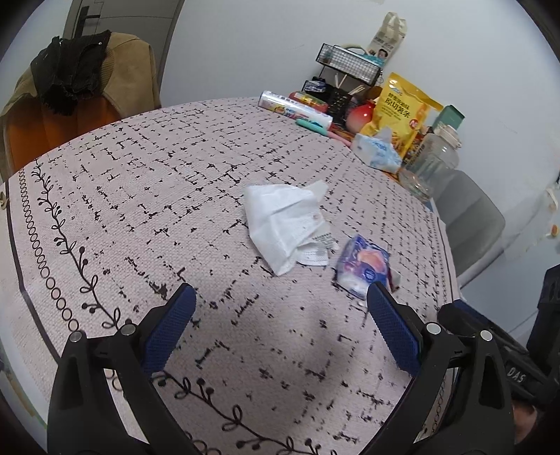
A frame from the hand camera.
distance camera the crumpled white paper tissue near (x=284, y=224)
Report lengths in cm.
18.1
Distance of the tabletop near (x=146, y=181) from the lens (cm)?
20.6
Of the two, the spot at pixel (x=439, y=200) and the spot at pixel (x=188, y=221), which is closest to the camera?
spot at pixel (x=188, y=221)
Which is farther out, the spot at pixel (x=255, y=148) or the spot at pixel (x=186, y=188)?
spot at pixel (x=255, y=148)
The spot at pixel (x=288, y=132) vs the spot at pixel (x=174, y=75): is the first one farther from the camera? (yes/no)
No.
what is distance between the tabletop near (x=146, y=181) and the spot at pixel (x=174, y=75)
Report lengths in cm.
158.7
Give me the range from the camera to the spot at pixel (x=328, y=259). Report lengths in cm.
22.9
